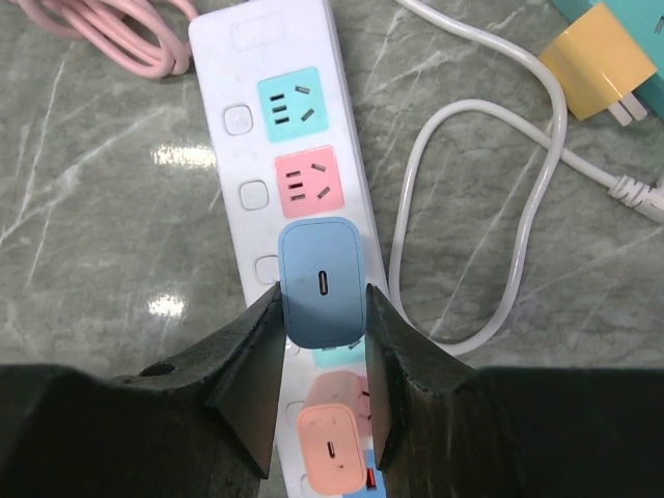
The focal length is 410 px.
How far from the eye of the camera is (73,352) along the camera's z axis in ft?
0.91

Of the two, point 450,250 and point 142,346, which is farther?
point 142,346

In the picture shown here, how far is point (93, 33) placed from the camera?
24.1cm

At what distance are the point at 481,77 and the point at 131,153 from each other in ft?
0.73

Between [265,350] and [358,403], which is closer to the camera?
[265,350]

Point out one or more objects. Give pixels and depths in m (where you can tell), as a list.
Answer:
- yellow plug [597, 71]: 0.187 m
- orange plug [334, 449]: 0.183 m
- white power strip [268, 43]: 0.216 m
- white cable [533, 204]
- blue plug [323, 283]: 0.133 m

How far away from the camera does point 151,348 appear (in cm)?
26.9

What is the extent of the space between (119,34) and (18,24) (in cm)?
8.4

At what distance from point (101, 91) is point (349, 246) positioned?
0.745ft

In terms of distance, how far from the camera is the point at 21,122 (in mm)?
270

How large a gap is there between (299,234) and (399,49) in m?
0.16

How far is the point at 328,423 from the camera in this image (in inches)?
7.21

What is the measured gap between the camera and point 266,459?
11.4 cm

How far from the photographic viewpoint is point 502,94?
0.23 meters

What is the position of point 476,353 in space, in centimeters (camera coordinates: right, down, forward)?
(8.2, 6.4, 24.4)

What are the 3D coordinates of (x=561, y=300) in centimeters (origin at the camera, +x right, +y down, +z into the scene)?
(12.9, 3.1, 23.6)

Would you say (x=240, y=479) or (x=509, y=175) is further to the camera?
(x=509, y=175)

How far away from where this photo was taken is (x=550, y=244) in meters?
0.23
